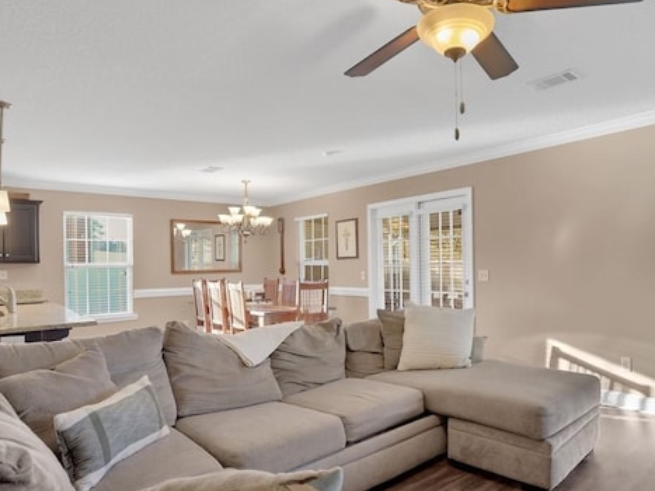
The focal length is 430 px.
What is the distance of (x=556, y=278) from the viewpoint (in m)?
4.09

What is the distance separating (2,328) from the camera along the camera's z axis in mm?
2910

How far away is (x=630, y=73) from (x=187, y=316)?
6638 millimetres

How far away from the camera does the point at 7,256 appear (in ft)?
18.7

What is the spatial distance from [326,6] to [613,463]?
3.13 m

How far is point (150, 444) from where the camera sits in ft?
6.18

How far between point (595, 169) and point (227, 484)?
4.21 m

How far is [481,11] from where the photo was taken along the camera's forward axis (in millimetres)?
1694

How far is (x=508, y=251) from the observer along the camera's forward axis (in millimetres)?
4486

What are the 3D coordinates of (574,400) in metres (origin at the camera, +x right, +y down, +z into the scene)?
(1.45, 0.91, 2.43)

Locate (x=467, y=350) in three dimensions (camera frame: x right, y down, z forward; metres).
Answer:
(1.06, 0.79, 3.18)

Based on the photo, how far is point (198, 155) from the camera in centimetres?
489

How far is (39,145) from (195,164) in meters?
1.53

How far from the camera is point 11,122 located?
12.4 feet

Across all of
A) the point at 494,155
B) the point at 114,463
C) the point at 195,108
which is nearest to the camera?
the point at 114,463

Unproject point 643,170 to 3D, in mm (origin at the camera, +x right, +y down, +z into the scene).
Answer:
(2688, -636, 3574)

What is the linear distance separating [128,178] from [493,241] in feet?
15.9

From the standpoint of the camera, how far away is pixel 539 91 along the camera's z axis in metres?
3.12

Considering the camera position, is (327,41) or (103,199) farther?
(103,199)

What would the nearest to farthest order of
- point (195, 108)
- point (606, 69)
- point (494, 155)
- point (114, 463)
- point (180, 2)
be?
point (114, 463) < point (180, 2) < point (606, 69) < point (195, 108) < point (494, 155)

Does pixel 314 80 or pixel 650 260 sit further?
pixel 650 260

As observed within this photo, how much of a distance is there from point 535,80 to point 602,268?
6.22 ft

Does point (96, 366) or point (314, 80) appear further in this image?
point (314, 80)
